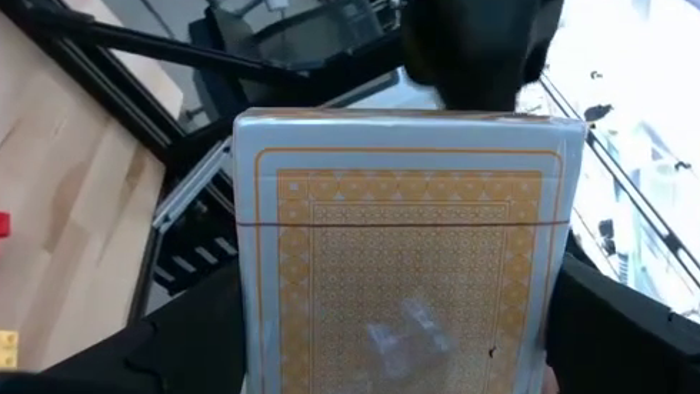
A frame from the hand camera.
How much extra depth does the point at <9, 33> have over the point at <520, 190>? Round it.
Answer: 0.38 m more distance.
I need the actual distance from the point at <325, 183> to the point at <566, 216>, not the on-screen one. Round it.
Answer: I get 0.05 m.
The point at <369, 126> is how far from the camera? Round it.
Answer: About 0.09 m.
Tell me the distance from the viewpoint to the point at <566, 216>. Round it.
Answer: 0.09 m.
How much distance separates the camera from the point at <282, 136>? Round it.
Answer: It's roughly 0.09 m from the lens.
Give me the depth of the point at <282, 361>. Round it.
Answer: That's 0.10 m.
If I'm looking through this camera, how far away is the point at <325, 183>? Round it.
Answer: It's roughly 0.09 m from the lens.
